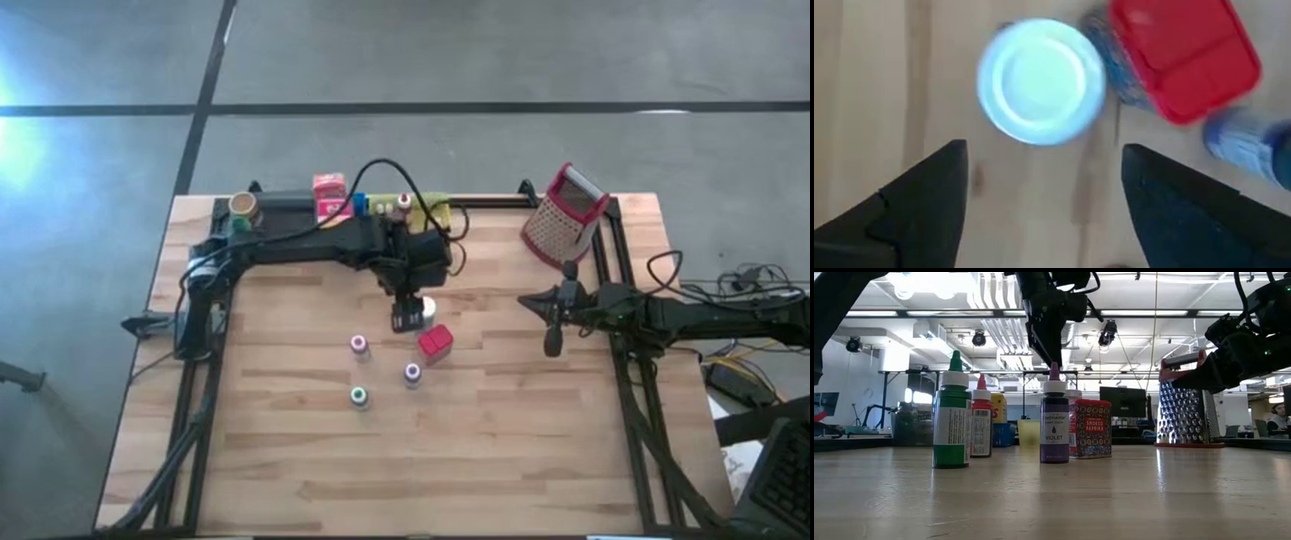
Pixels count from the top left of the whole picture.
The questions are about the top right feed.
Find the left/right offset of the red paprika tin at 1184,37 relative to the tips of the gripper. No need to be exact. Write numbers in words.
sixty-three millimetres to the right

How far away along the pointing direction is the red paprika tin at 1184,37 from the gripper fingertips? No need to be exact. Write numbers in words.
seventy-one millimetres

I'm the arm. In my wrist camera, how far is the red paprika tin at 1184,37 above or below where I'm pointing? No need to be exact. Write numbers in words.
seventeen millimetres up

